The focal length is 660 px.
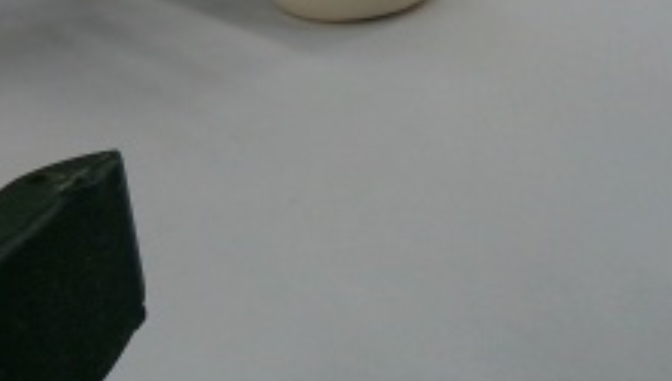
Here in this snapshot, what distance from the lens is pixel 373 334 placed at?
0.581 feet

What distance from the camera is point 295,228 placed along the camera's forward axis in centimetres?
21.8

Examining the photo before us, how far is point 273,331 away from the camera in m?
0.183

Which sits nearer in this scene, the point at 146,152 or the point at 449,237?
the point at 449,237

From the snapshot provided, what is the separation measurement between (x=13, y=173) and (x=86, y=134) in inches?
1.28

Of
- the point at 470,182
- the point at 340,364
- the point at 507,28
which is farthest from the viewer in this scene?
the point at 507,28

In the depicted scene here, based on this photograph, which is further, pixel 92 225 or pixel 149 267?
pixel 149 267

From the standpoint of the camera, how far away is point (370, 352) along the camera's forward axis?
0.172 meters

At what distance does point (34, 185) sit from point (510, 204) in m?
0.160

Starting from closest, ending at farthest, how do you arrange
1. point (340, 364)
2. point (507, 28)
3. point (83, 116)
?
point (340, 364)
point (83, 116)
point (507, 28)

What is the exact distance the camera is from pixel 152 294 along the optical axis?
0.203m

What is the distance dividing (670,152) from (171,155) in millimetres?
188

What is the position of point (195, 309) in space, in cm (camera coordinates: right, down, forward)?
(-3.9, 3.4, 19.4)

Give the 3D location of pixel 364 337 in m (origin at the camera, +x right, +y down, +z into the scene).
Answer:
(0.008, 0.039, 0.177)

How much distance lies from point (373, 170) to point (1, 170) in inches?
5.72

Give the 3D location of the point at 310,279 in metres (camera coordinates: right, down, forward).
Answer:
(-0.007, 0.027, 0.198)

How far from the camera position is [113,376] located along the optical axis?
17.9 centimetres

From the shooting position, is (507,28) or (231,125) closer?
(231,125)

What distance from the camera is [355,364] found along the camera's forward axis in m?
0.170

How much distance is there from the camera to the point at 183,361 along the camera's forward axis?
0.590 ft

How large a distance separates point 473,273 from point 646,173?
77mm

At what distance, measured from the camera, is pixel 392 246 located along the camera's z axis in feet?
0.670

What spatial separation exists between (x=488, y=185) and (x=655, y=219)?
0.180 ft
